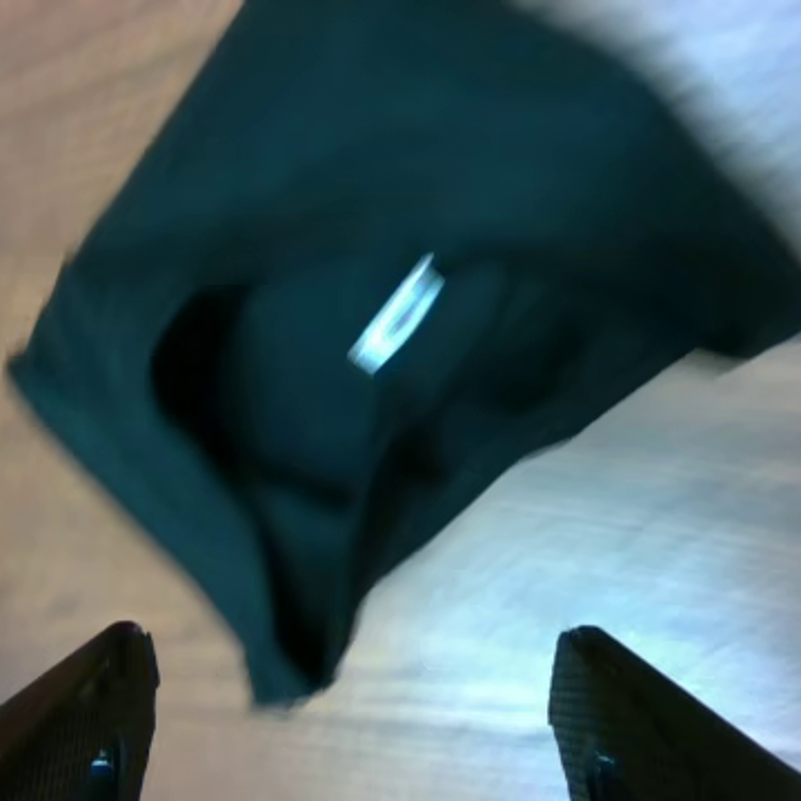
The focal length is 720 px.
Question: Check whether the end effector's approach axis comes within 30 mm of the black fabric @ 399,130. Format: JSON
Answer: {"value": false}

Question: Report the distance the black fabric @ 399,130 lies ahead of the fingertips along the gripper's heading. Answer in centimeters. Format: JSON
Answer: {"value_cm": 16.9}

